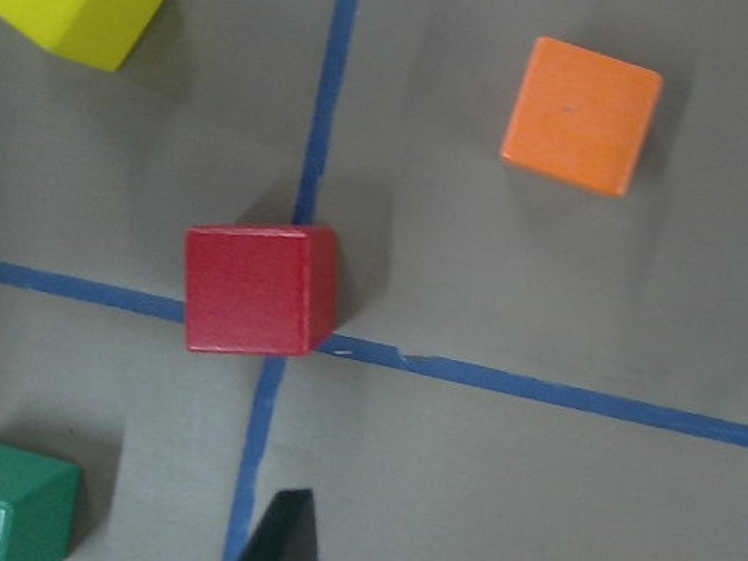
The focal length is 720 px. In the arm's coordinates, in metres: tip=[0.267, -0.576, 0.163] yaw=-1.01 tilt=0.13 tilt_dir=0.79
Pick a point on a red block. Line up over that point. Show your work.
Red block: at (258, 282)
Going straight down, the gripper lands at: (514, 373)
Error right in the image ~ -0.099 m
Error up in the image ~ 0.046 m
Image right, in the arm's axes = (cos(yaw), sin(yaw)) = (cos(-1.01), sin(-1.01)) = (0.532, -0.847)
Image up, in the arm's axes = (-sin(yaw), cos(yaw)) = (0.847, 0.532)
Move = error right * image right + error up * image up = -0.099 * (0.532, -0.847) + 0.046 * (0.847, 0.532) = (-0.014, 0.108) m
Goal = tip + move = (0.267, -0.576) + (-0.014, 0.108) = (0.253, -0.468) m
Distance to move = sqrt((-0.014)**2 + 0.108**2) = 0.109 m
Lined up before the move (within 0.02 m)? 0.109 >= 0.02, so no
